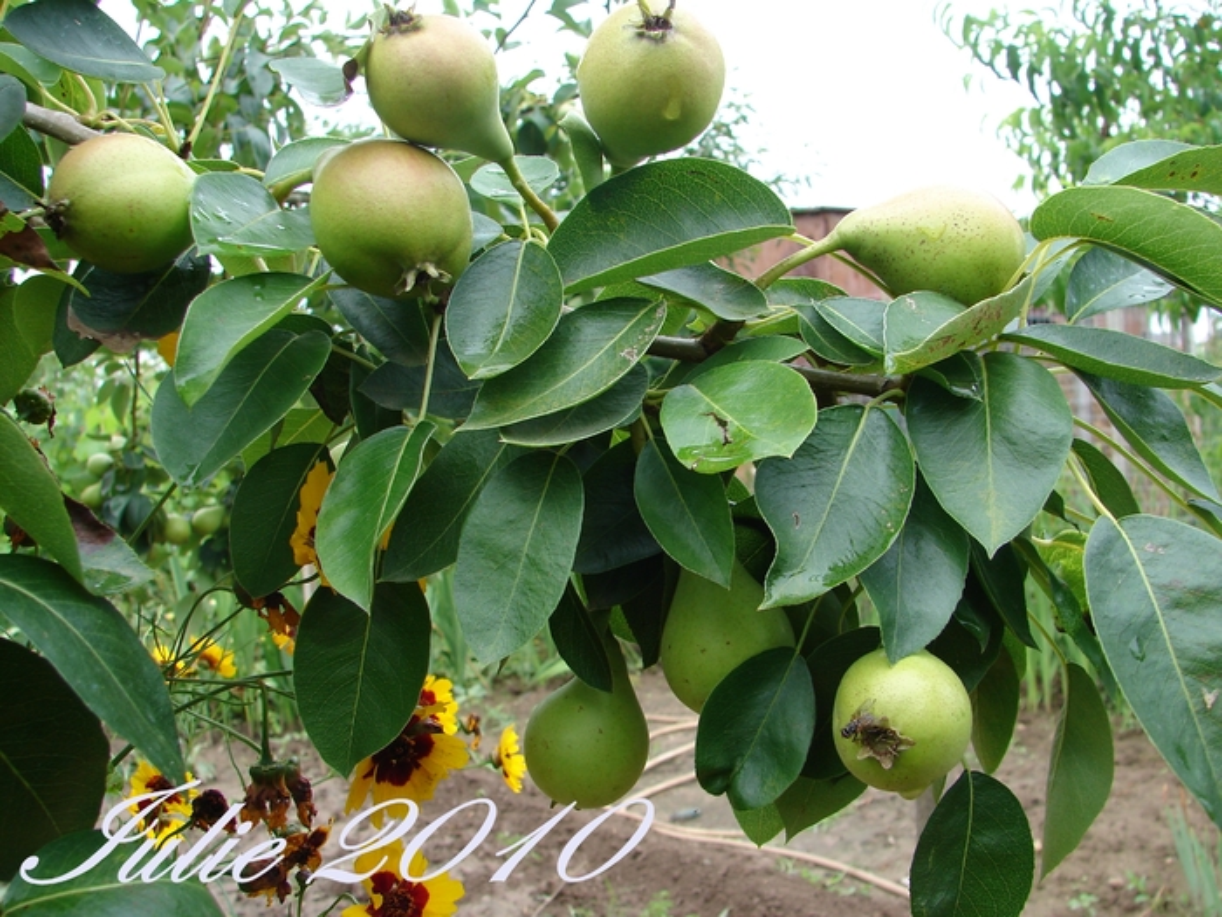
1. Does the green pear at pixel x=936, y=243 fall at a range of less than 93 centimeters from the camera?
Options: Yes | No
Yes
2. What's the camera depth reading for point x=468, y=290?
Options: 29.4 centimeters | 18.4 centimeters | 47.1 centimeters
47.1 centimeters
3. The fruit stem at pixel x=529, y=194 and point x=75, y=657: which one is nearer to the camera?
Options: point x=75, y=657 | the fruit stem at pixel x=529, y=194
point x=75, y=657
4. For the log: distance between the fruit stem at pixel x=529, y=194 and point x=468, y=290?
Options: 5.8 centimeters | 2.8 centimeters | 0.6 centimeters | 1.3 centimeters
5.8 centimeters
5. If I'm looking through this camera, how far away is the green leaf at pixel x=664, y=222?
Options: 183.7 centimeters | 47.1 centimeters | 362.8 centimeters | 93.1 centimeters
47.1 centimeters
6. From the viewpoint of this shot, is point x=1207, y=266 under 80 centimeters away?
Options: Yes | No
Yes
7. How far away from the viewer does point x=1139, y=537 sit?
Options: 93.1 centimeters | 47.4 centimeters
47.4 centimeters
